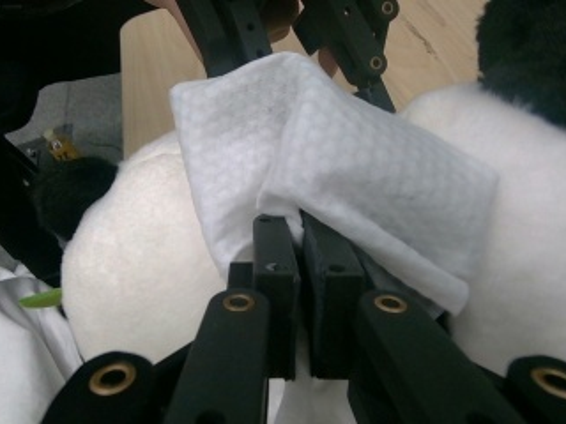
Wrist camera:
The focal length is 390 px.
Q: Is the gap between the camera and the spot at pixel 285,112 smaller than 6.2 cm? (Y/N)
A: N.
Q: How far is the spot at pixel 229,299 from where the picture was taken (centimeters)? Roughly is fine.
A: It's about 7 cm away.
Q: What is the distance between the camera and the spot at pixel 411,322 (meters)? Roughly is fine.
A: Its depth is about 0.06 m.
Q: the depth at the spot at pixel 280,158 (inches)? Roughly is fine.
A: Around 4 in.
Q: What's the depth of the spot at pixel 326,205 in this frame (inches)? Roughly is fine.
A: Its depth is about 4 in.
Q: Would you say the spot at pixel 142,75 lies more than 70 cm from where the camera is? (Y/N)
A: N.
